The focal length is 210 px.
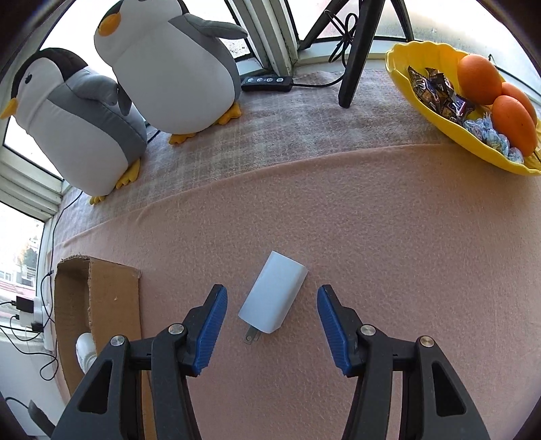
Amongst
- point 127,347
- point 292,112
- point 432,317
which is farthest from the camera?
point 292,112

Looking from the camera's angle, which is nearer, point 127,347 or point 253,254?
point 127,347

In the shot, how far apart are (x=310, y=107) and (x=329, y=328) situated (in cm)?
20.9

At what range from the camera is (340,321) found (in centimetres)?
8.2

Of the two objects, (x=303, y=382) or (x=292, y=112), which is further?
(x=292, y=112)

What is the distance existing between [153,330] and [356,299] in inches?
7.53

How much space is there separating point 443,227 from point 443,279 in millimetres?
41

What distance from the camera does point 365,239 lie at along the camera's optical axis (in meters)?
0.143

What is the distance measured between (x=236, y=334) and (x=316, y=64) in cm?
32.7

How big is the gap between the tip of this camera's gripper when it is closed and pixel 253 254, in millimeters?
44

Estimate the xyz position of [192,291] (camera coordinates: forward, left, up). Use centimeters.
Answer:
(17.1, 7.0, -4.9)

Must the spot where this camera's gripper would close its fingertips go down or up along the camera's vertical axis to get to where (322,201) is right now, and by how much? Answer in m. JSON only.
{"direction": "up", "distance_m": 0.063}

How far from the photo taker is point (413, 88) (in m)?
0.120

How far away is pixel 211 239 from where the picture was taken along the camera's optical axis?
179 millimetres

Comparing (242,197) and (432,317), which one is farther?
(242,197)

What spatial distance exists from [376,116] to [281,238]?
157mm

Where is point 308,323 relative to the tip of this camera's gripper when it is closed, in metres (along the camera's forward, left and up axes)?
(0.009, -0.025, -0.026)

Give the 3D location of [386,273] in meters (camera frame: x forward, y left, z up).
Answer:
(0.131, -0.082, -0.027)

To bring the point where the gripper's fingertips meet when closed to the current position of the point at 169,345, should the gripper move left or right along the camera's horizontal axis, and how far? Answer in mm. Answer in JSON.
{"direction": "left", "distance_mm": 40}

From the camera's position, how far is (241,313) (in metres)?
0.119

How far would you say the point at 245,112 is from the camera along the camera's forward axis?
217mm

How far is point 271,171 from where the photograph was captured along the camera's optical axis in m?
0.179

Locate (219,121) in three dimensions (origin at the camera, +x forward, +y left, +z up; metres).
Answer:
(0.218, 0.061, 0.137)

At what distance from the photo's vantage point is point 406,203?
0.457ft

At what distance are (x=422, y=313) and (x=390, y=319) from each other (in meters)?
0.027

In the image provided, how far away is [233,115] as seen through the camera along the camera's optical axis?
214 mm

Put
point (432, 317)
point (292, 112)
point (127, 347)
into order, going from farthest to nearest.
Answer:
1. point (292, 112)
2. point (432, 317)
3. point (127, 347)
